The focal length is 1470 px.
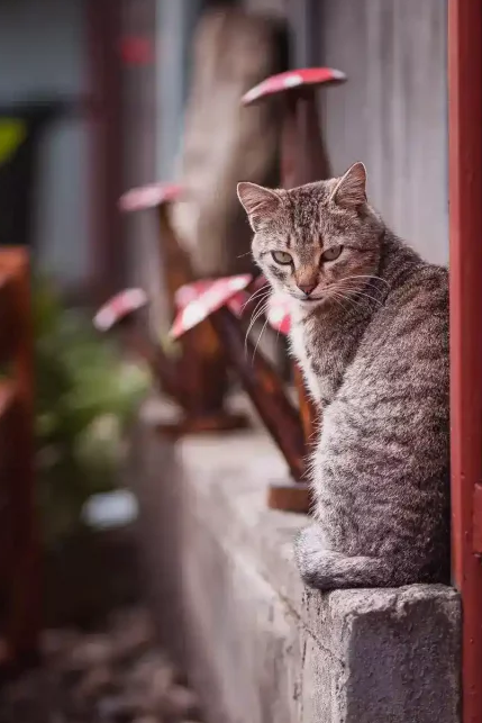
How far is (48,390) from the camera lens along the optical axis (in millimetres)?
6258

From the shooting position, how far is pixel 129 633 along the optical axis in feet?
18.2

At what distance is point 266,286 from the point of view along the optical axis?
11.7ft

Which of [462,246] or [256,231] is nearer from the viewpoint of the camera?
[462,246]

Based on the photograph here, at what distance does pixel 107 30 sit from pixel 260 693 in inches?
282

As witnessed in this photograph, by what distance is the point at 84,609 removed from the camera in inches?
232

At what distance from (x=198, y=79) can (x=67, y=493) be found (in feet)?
5.93

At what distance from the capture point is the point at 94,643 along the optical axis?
5.52m

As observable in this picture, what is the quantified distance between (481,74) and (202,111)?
2.92 m

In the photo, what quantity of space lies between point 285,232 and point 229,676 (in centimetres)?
132

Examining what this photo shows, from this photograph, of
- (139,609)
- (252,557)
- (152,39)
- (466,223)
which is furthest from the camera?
(152,39)

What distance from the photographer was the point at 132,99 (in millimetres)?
9620

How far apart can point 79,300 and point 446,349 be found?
7.29m

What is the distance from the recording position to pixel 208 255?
16.3 ft

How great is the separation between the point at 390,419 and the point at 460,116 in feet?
1.86

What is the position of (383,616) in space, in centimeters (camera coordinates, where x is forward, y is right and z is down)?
(245, 24, 43)

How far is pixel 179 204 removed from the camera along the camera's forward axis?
17.3 ft

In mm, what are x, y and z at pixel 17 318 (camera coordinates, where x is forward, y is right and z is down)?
(4998, -757, -144)

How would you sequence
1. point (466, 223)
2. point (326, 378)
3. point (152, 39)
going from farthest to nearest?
point (152, 39)
point (326, 378)
point (466, 223)

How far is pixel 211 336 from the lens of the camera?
4662mm

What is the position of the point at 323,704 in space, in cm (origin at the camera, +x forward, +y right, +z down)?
(259, 15, 61)

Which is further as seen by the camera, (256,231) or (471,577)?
(256,231)

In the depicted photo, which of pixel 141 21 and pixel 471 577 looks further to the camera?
pixel 141 21
